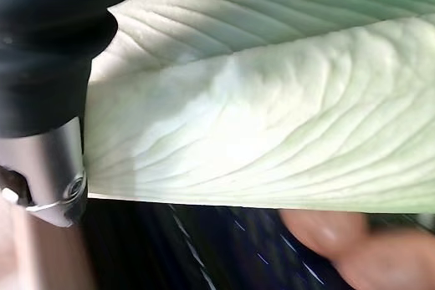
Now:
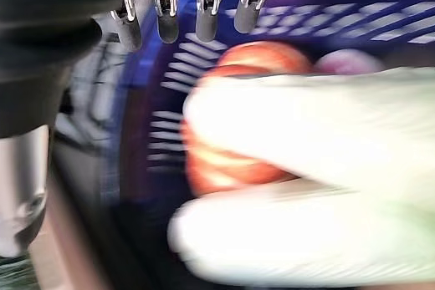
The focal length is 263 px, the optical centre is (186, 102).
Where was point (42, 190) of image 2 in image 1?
on the gripper
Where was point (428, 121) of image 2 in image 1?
out of view
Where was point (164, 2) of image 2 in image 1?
moved
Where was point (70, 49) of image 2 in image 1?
on the gripper
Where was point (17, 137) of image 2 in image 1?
on the gripper
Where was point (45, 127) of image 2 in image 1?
on the gripper
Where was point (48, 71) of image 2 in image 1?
on the gripper
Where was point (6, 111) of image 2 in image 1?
on the gripper
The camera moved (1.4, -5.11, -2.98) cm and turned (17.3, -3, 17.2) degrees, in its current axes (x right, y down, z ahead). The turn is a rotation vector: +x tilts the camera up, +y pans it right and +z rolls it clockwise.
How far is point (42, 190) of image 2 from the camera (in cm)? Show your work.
Same point in image 1: it moves with the camera, so can't triangulate
Depth ~ 7.5 cm
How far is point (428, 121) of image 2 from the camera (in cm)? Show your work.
Same point in image 1: out of view, so can't triangulate
Depth ~ 16.2 cm
